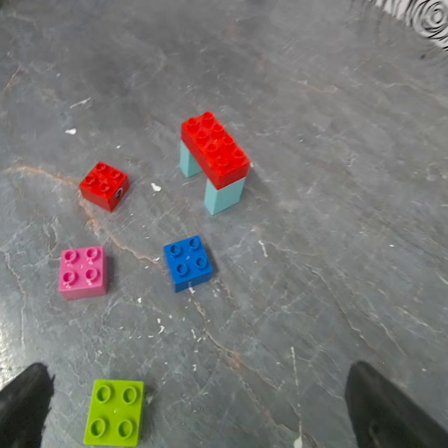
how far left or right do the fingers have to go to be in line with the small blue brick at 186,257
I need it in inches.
left 0.5 in
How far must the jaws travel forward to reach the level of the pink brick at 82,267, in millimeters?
about 127 mm
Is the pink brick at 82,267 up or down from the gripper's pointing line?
down
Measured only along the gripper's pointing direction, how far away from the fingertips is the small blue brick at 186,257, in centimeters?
about 13.9 cm
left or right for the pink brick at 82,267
left
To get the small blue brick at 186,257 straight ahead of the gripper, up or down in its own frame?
down
